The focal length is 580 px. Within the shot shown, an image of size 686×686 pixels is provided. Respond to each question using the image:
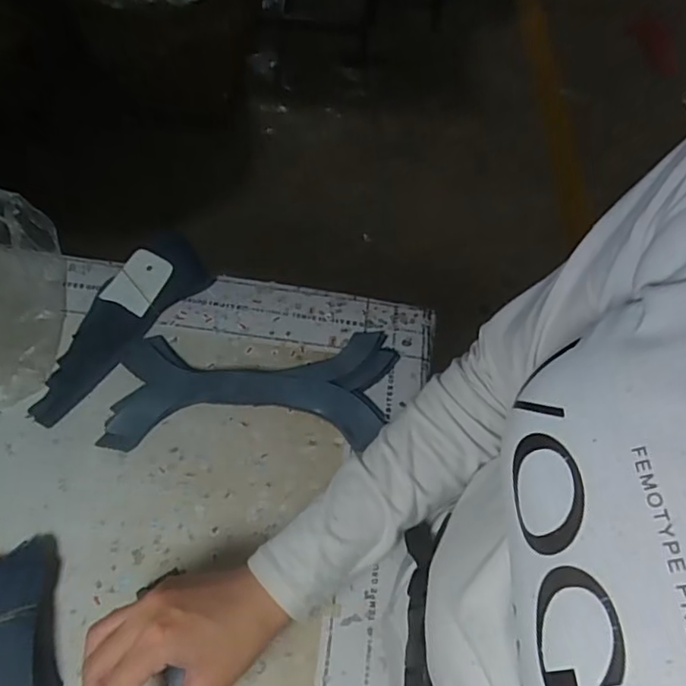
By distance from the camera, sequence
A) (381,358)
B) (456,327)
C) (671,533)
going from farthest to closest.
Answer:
(456,327)
(381,358)
(671,533)

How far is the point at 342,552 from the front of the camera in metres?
0.367

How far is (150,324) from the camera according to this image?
56.9 centimetres

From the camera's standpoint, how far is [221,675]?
0.330 metres

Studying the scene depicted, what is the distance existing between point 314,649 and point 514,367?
261mm

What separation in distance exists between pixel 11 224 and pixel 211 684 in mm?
492

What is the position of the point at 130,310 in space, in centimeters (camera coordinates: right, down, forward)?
(-21.0, -3.2, 56.8)

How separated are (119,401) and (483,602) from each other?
0.374 m

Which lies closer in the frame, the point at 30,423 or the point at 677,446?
the point at 677,446

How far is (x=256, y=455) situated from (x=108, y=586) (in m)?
0.154

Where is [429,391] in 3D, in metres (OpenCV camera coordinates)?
(0.062, 0.035, 0.414)

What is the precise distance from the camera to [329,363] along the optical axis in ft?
1.839

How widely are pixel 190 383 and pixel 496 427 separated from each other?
0.283 meters

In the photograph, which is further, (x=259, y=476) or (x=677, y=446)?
(x=259, y=476)

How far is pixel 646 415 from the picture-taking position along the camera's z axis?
194 mm

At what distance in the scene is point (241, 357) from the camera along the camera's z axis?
0.567m

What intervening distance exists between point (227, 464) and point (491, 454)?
23.3 centimetres

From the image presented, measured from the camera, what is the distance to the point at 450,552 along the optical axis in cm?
34.1

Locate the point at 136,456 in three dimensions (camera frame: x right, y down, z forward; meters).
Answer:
(-0.182, 0.100, 0.506)

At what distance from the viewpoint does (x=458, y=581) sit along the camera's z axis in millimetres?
312

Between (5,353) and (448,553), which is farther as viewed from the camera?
(5,353)

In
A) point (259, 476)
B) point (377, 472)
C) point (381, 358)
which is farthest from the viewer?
point (381, 358)

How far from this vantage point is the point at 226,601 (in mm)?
346
